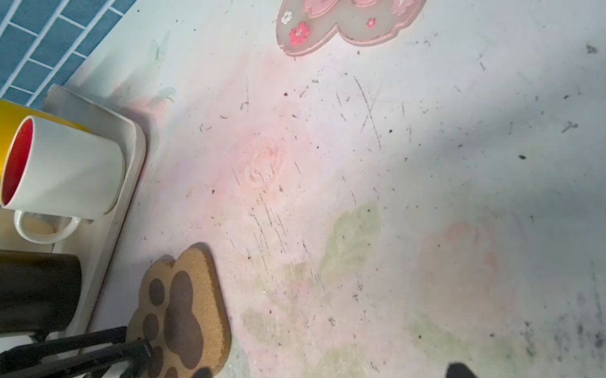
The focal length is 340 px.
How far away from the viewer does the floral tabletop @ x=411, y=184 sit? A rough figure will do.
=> around 18 centimeters
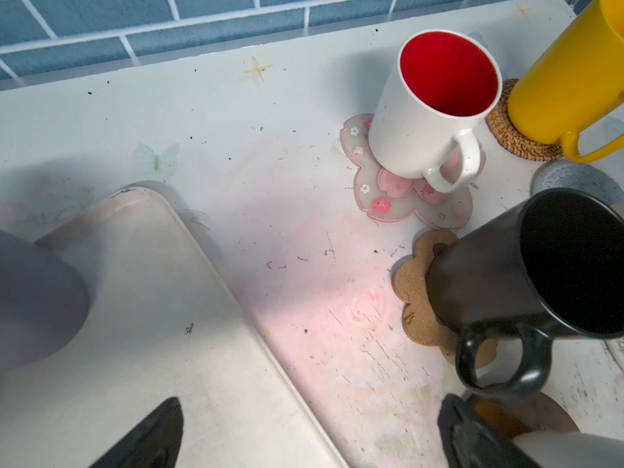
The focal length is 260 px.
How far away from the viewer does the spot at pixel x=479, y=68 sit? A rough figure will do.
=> around 22 centimeters
